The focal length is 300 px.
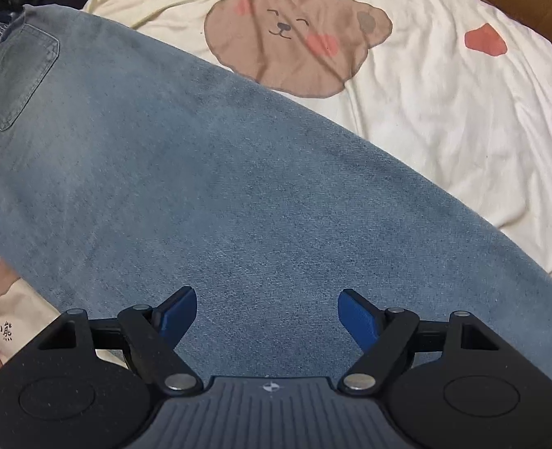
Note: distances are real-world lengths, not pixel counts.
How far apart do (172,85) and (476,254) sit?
31.4 cm

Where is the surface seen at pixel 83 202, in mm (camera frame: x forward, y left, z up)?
(250, 185, 21)

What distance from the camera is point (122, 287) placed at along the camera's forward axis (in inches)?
9.06

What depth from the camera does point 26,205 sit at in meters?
0.254

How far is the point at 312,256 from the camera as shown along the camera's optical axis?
0.714ft

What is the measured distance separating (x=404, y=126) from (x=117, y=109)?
282 mm

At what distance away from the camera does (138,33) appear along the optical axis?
270mm

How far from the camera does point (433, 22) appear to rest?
26.9cm

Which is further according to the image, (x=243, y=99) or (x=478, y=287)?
(x=243, y=99)

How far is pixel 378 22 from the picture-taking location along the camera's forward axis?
0.273 metres

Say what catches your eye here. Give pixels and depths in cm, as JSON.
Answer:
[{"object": "jeans", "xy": [235, 206], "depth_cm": 23.6}, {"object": "bear-print sheet", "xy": [440, 79], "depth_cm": 25.5}]

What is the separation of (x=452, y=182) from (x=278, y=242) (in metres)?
0.162

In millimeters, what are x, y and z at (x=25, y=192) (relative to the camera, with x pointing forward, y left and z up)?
(258, 285, 36)

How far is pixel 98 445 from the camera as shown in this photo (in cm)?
3.5

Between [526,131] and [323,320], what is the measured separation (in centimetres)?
29.3

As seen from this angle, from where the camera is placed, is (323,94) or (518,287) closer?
(518,287)

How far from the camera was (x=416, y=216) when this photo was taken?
21.4 centimetres
